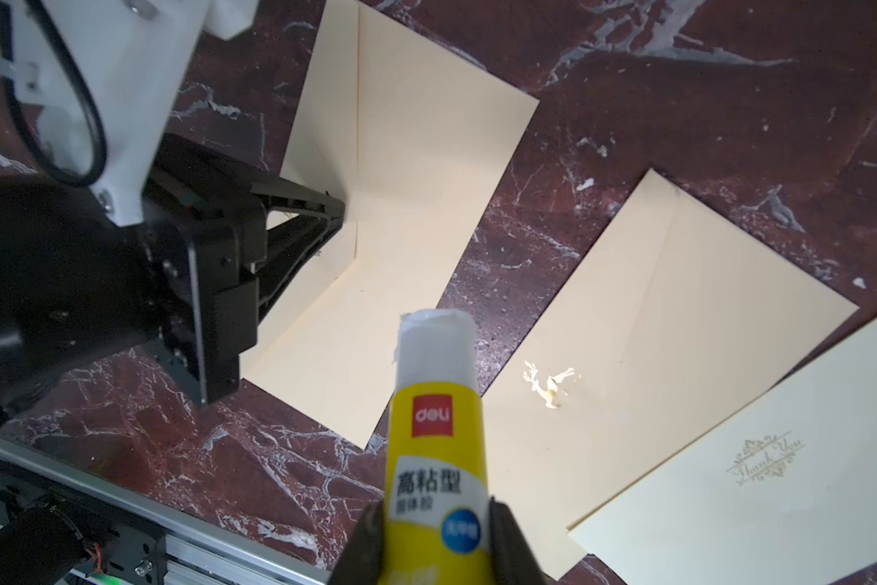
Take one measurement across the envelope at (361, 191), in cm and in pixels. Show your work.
Physical span: about 22.2 cm
Endpoints: (262, 388), (436, 43)
Span in the image = sqrt((436 - 262)^2 + (388 - 43)^2) = 386 px
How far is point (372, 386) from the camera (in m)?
0.248
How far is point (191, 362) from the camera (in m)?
0.129
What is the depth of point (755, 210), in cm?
17.4
